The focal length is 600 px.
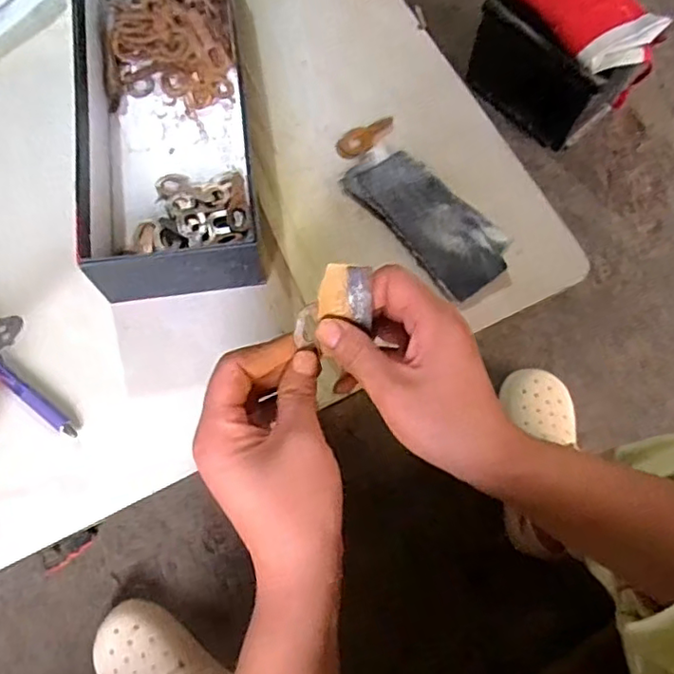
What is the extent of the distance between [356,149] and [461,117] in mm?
96

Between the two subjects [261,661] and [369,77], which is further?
[369,77]

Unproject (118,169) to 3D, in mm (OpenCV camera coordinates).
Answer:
(-177, -135, 481)

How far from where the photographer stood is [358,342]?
1.061ft

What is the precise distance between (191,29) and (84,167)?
0.17 meters

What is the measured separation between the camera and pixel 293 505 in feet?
0.93

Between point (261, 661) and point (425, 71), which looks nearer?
point (261, 661)

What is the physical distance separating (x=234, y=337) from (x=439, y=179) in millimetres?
211

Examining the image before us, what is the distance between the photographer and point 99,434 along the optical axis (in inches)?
16.60

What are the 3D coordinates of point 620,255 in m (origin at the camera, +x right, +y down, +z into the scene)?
(0.456, -0.131, 0.958)

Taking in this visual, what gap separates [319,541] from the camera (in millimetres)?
281

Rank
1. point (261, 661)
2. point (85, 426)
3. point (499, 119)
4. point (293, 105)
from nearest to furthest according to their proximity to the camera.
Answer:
point (261, 661), point (85, 426), point (293, 105), point (499, 119)

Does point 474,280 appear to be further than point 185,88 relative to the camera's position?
No

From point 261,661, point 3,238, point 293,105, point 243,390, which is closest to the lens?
point 261,661

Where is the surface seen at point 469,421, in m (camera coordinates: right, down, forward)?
(0.067, 0.043, 0.300)

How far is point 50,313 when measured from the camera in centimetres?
44.4

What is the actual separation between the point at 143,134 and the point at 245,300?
0.17 metres

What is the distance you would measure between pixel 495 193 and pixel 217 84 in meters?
0.25

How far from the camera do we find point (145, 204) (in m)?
0.47

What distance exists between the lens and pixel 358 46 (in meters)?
0.54

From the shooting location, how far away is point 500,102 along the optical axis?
1.00 meters

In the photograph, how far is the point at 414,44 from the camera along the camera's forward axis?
545mm

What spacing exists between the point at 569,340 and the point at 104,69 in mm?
730
